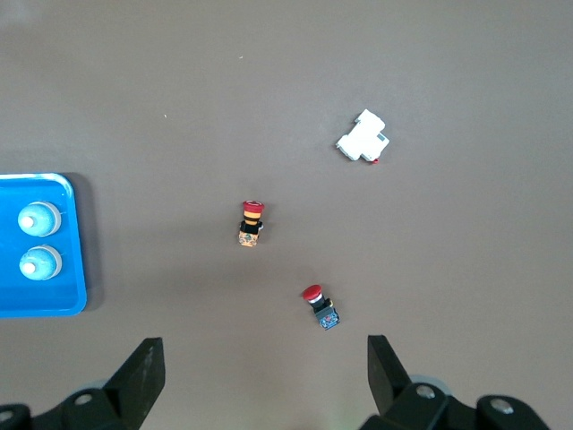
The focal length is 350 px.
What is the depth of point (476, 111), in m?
0.60
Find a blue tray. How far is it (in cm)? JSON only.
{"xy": [60, 296], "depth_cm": 65.9}
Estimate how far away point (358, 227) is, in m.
0.64
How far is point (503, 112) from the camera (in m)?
0.60
